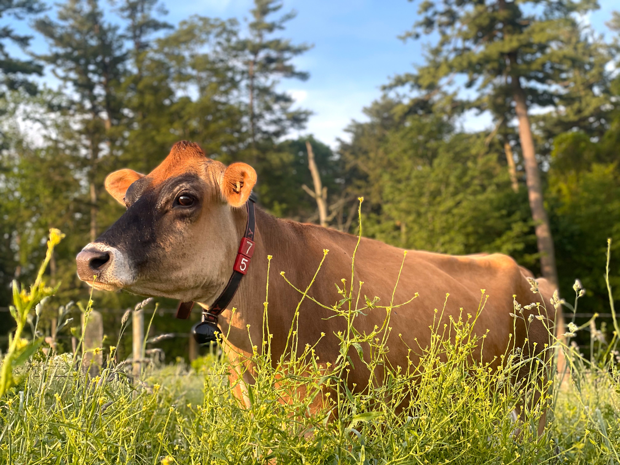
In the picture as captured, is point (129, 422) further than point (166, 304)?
No

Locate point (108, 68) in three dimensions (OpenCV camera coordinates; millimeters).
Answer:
(-10626, -8665, 27297)

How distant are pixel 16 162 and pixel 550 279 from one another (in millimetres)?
30468

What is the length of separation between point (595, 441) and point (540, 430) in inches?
38.9

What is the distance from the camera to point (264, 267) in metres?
2.82

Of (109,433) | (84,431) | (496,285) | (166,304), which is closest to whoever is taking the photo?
(84,431)

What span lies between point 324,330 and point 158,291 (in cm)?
85

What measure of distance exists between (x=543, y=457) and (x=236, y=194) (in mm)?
1996

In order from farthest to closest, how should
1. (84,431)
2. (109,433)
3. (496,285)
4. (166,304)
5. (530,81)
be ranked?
(166,304) > (530,81) > (496,285) > (109,433) > (84,431)

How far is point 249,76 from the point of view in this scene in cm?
3009

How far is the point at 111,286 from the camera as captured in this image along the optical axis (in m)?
2.33

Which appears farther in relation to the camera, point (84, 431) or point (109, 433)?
point (109, 433)

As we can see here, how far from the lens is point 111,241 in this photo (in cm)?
233

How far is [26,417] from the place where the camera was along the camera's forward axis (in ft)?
7.11

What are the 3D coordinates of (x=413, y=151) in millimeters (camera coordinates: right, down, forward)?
(5350, -4191, 26766)

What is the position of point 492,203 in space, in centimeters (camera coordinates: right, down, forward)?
(845, -133, 2395)

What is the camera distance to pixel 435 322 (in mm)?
3316

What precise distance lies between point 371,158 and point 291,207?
10.9 meters

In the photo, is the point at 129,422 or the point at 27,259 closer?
the point at 129,422

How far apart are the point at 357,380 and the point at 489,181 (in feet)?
76.5

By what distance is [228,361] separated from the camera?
208 centimetres

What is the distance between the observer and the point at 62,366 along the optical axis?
276 centimetres

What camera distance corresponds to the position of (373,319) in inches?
112
